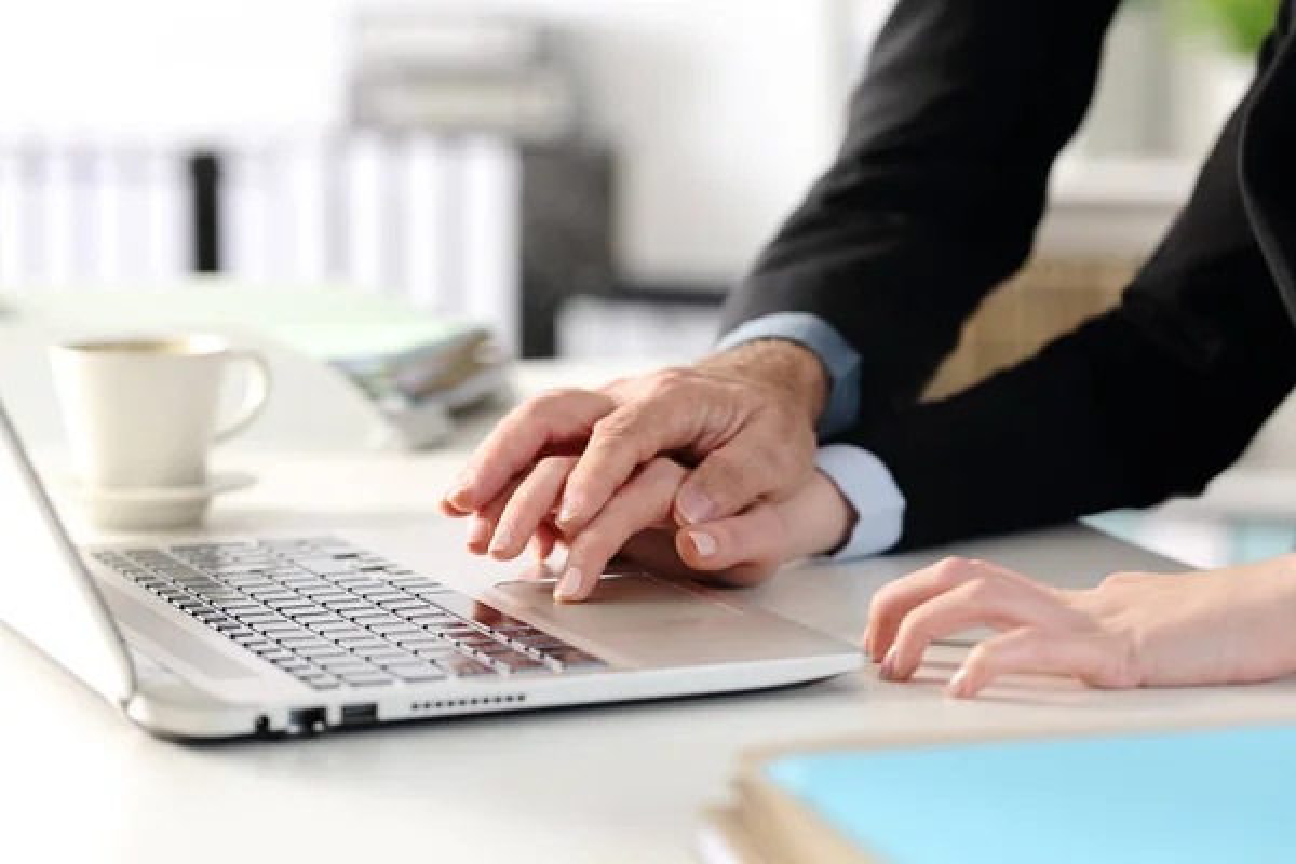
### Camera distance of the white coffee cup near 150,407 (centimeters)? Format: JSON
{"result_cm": 158.6}

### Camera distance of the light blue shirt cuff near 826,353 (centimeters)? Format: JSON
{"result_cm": 166.4}

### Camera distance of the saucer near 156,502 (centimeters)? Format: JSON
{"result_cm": 156.2}

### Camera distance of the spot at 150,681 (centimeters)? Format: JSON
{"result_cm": 121.8}

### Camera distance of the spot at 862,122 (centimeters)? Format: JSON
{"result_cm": 179.3}

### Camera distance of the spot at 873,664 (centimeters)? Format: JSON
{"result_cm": 132.3}

